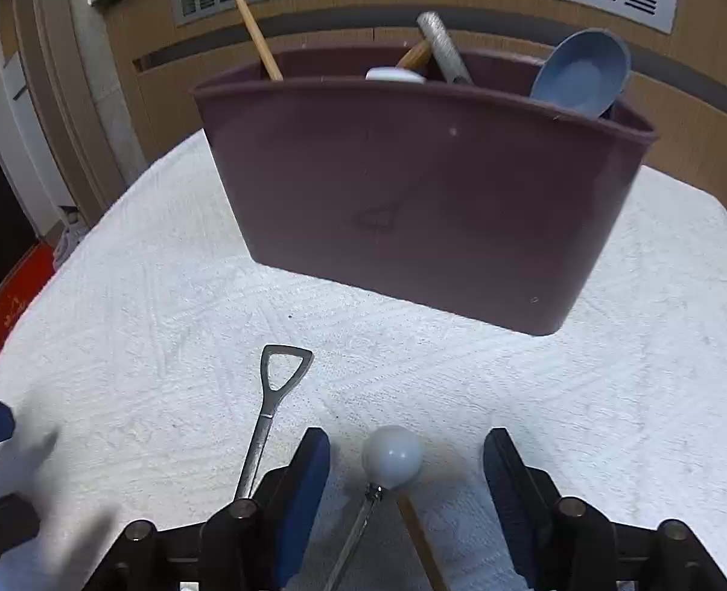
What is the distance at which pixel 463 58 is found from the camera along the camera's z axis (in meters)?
0.147

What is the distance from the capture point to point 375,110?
11.2 cm

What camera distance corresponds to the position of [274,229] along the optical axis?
180 millimetres

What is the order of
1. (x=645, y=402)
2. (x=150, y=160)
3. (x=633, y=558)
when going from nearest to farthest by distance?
(x=633, y=558), (x=645, y=402), (x=150, y=160)

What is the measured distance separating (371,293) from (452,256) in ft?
0.169

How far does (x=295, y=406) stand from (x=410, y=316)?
0.218ft

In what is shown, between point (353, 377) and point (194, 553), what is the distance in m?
0.099

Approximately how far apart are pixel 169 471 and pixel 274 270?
0.387 ft

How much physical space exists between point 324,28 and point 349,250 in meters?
0.339

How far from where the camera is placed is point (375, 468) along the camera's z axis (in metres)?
0.115

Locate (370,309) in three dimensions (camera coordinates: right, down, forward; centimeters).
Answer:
(0.3, 0.7, 17.7)

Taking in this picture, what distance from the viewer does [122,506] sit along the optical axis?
11.8 centimetres

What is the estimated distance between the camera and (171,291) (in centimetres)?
20.2

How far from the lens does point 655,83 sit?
225 mm

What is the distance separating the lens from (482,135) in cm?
10.4

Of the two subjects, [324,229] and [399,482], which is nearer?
[399,482]

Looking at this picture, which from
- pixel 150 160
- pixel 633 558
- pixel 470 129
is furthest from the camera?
pixel 150 160

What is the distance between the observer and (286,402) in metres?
0.148

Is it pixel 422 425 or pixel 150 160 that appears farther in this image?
pixel 150 160

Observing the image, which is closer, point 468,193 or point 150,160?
point 468,193

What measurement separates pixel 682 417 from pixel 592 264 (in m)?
0.088

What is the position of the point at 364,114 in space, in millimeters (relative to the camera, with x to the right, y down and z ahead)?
(-1, -61, 115)

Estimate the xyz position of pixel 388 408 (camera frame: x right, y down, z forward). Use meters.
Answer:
(0.010, 0.044, 0.142)
